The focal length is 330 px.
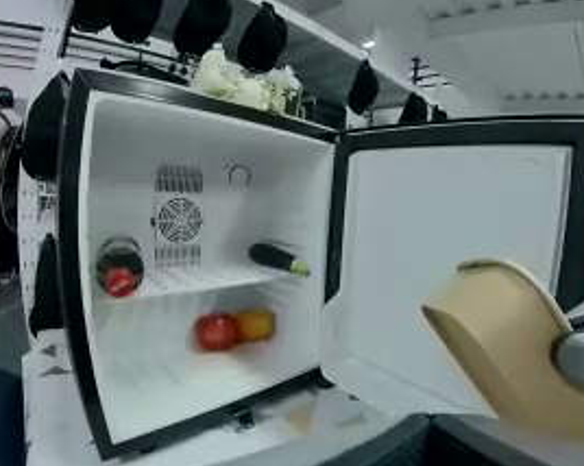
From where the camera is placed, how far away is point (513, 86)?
128.79 inches

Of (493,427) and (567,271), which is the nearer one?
(493,427)

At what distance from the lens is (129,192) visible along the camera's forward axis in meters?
0.609

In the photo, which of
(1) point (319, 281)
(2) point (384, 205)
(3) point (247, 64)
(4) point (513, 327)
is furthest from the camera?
(3) point (247, 64)

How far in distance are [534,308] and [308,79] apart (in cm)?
198.0

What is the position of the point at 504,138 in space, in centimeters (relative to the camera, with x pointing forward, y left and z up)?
(32.4, -23.9, 11.9)

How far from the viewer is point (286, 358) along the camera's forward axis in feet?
2.143

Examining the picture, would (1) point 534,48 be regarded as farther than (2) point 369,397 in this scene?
Yes

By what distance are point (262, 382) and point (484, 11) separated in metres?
3.205

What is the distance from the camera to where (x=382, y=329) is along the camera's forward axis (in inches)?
19.40

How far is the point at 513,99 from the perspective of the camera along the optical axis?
138.51 inches

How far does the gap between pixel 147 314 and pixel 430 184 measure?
0.561 meters

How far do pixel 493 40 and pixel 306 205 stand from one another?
3.185 meters

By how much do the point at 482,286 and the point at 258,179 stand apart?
64.1cm

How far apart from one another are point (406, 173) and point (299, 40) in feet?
4.111

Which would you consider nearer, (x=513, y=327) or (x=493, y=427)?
(x=493, y=427)

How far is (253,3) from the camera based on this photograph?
1.164 meters

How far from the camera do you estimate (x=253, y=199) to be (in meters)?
0.753

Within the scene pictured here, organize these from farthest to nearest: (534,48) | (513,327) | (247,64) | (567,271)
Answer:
1. (534,48)
2. (247,64)
3. (567,271)
4. (513,327)

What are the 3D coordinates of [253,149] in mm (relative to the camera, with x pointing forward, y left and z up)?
(685, 79, 166)

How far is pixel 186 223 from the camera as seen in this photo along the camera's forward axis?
66.8cm

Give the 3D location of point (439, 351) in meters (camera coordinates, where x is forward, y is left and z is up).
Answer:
(0.404, -0.194, -0.167)

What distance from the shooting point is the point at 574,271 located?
0.254 meters
